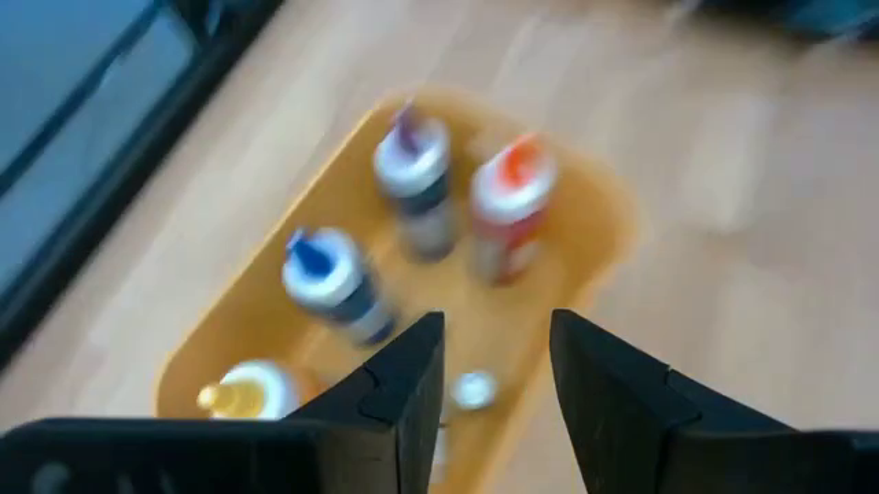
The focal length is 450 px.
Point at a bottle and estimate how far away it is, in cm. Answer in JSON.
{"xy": [331, 287], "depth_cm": 17.8}
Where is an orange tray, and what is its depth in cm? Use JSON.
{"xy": [254, 327], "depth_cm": 22.0}
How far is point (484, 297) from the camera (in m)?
0.266
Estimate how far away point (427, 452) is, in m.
0.083
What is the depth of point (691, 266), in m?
0.269
